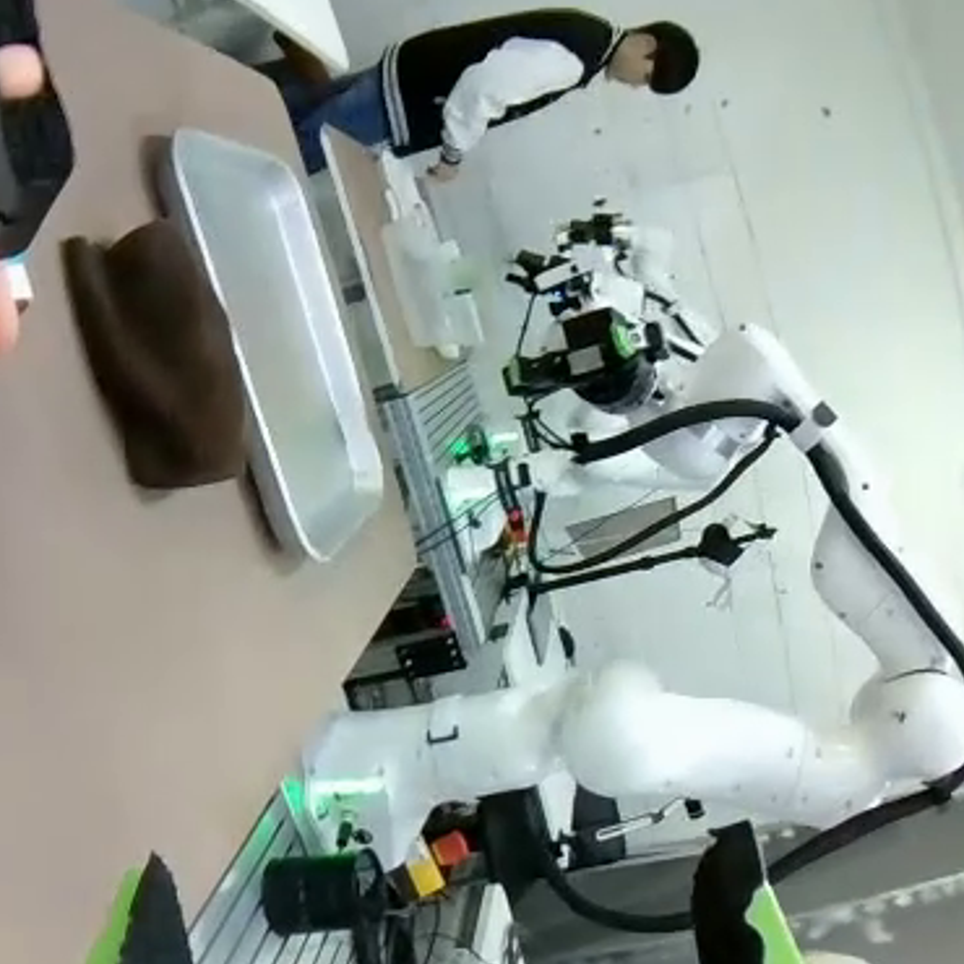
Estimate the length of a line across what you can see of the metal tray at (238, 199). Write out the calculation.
True span ≈ 36.3 cm
Edges: (216, 135), (346, 540)
Span in the image = √((346 − 216)² + (540 − 135)²) = 425 px
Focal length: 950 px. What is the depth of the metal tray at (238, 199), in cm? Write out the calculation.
Depth = focal length × true span / span in the image = 950 × 36.3 / 425 = 81.1 cm
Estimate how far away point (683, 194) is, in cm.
323.5
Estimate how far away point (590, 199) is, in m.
3.342
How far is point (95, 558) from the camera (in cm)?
48.8
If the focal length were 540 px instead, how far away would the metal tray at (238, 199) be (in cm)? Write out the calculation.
Depth = focal length × true span / span in the image = 540 × 36.3 / 425 = 46.1 cm
